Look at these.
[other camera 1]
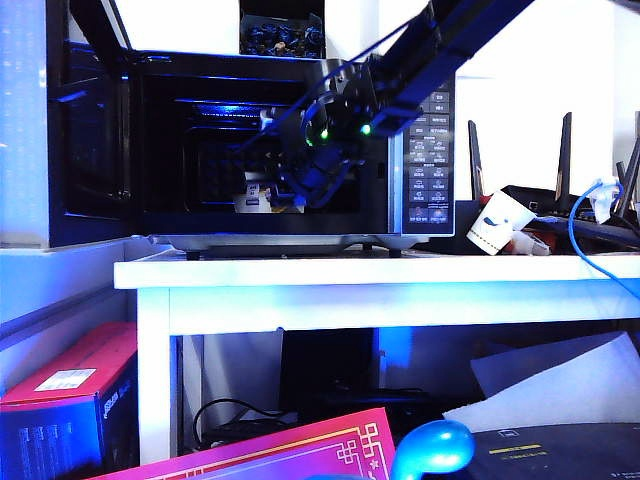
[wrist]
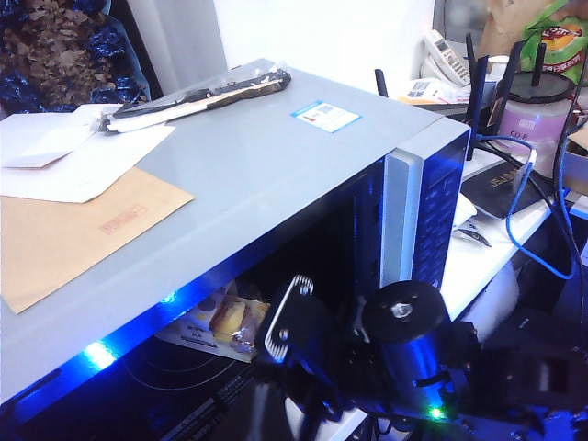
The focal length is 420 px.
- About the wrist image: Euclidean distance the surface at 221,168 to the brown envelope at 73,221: 125 millimetres.
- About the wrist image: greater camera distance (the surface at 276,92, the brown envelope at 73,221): The surface at 276,92.
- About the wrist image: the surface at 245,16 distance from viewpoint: 658 millimetres.
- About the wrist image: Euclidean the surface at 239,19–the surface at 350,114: 337 millimetres.
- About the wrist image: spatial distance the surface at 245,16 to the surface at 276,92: 247 millimetres.
